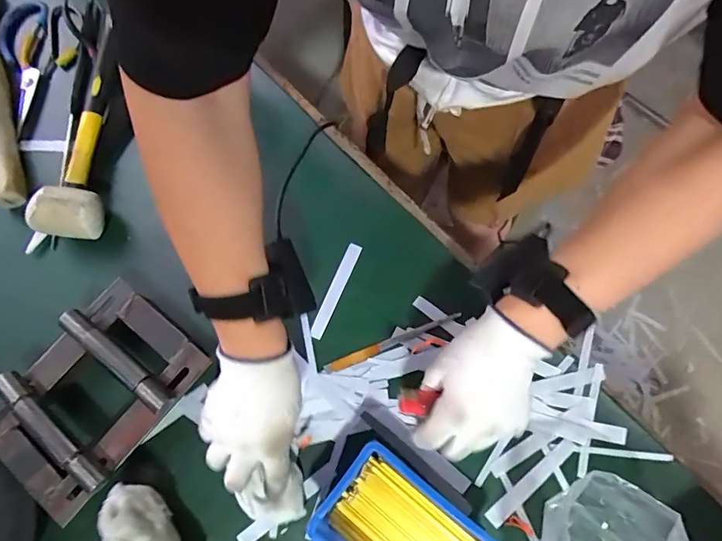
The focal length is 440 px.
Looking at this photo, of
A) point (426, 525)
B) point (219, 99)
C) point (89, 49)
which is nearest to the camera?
point (219, 99)

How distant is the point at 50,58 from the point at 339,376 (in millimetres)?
566

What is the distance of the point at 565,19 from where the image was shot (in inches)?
9.55

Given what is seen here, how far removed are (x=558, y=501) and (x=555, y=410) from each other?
0.277 feet

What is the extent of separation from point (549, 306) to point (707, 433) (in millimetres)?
1260

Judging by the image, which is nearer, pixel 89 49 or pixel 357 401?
pixel 357 401

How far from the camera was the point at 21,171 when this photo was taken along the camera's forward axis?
52.1 centimetres

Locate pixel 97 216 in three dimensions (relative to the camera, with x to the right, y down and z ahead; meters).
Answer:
(-0.286, -0.057, 0.472)

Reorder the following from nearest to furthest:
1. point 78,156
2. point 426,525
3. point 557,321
point 557,321, point 426,525, point 78,156

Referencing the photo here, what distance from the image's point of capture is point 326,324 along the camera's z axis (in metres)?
0.466

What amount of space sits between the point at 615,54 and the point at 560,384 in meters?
0.296

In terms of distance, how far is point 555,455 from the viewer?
0.433 metres

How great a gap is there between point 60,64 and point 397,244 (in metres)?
0.503

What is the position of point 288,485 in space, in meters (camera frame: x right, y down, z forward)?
(-0.067, 0.198, 0.393)

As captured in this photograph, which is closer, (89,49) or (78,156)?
(78,156)

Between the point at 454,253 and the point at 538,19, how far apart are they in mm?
278

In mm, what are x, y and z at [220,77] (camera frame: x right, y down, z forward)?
(-86, -116, 275)

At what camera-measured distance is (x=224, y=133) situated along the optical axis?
0.939ft

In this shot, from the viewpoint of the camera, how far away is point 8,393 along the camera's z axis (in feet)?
1.284

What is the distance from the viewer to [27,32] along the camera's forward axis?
603 mm

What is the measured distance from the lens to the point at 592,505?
0.399m

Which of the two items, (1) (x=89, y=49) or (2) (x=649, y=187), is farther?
(1) (x=89, y=49)

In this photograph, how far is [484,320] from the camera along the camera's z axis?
35.5 centimetres
